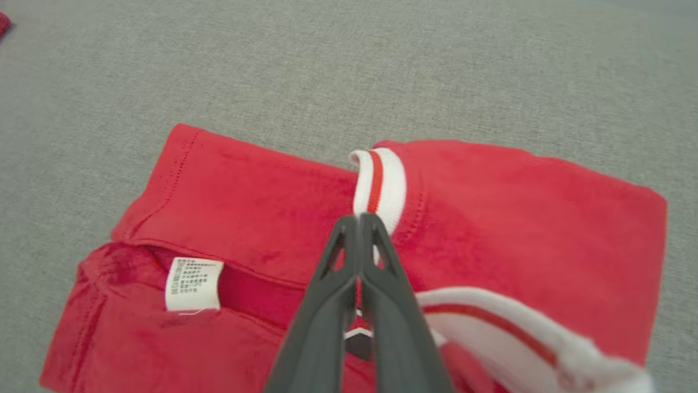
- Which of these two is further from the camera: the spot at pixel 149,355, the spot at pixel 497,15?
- the spot at pixel 497,15
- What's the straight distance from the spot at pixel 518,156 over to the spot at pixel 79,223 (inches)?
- 11.0 in
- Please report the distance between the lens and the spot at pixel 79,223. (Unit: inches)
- 8.8 in
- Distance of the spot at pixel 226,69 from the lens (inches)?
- 10.7 in
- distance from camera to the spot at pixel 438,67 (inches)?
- 10.4 in
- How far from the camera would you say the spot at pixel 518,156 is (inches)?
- 8.1 in
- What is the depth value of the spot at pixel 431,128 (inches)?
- 9.3 in
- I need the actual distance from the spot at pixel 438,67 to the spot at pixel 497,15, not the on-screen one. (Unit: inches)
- 3.3 in
